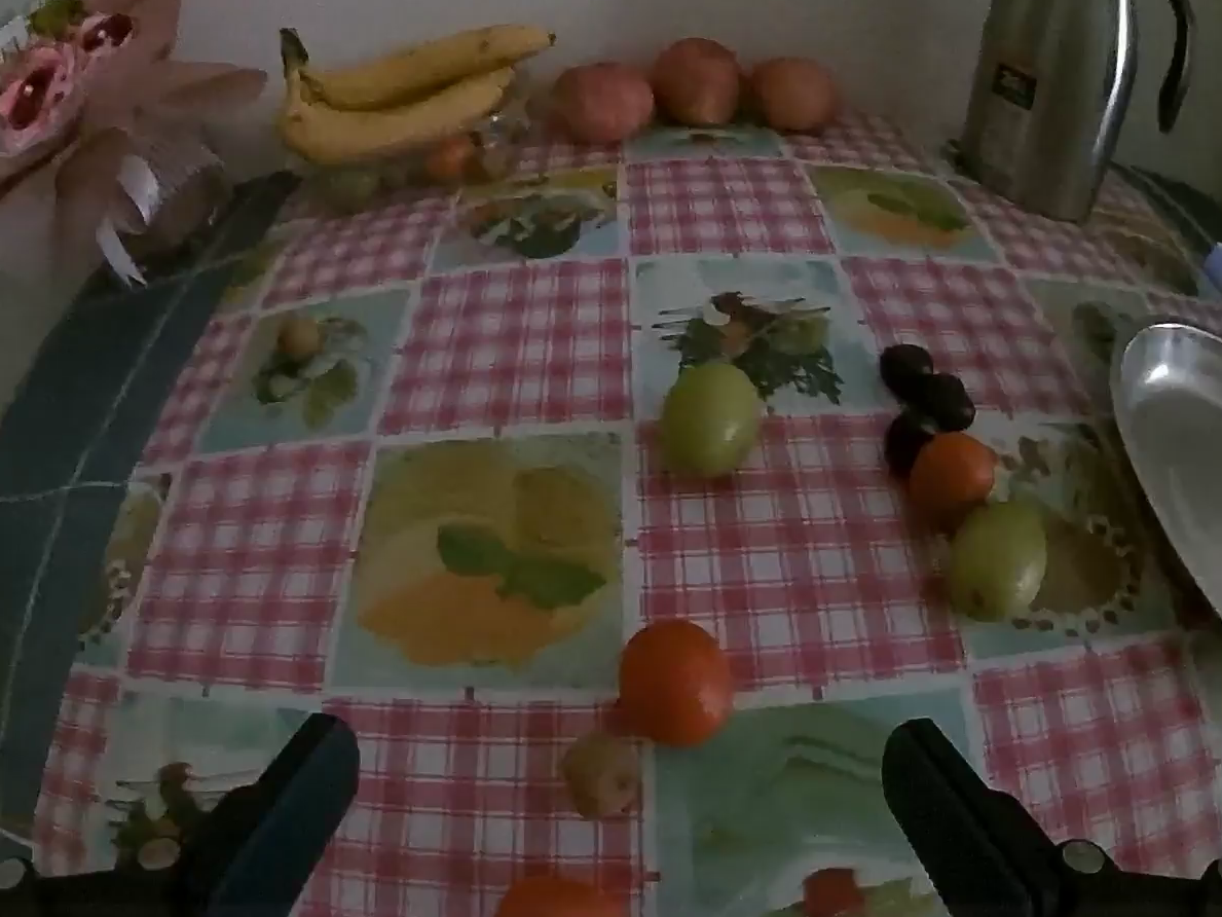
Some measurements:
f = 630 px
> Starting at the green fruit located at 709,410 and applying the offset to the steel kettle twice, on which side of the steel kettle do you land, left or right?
Right
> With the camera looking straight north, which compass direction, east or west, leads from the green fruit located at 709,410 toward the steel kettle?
East
